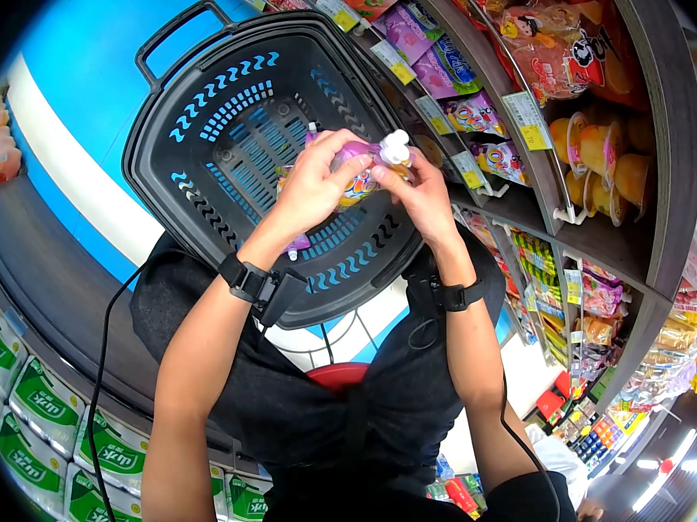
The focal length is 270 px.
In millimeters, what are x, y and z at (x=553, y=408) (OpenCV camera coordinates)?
(2447, 1778, 2139)

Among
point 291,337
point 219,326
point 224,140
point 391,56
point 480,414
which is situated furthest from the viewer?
point 291,337

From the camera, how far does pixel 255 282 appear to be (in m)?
0.252

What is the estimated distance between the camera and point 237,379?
0.294 metres

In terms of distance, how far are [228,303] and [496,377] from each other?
35.3cm

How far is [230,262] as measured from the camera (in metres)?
0.245

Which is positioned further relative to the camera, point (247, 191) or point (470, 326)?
point (247, 191)

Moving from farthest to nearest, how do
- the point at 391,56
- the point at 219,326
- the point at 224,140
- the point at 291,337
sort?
the point at 291,337 → the point at 224,140 → the point at 391,56 → the point at 219,326

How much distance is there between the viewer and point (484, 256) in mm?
386

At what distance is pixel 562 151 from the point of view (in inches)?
9.96

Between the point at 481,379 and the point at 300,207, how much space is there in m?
0.318

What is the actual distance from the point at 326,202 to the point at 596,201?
1.268 feet

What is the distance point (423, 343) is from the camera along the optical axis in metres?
0.418

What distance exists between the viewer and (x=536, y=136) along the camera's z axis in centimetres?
24.5

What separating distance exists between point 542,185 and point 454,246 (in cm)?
18.3

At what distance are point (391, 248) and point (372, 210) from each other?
146 millimetres

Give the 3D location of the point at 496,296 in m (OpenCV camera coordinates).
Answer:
(0.227, 0.054, 0.366)

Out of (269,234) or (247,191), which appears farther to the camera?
(247,191)

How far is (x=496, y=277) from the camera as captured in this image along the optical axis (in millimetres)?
375

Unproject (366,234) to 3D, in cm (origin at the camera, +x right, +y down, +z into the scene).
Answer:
(3.8, -5.7, 57.9)

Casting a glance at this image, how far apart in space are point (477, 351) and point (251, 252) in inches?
11.82

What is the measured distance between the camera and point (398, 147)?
0.246 meters

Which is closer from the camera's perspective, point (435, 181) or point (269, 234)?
point (269, 234)
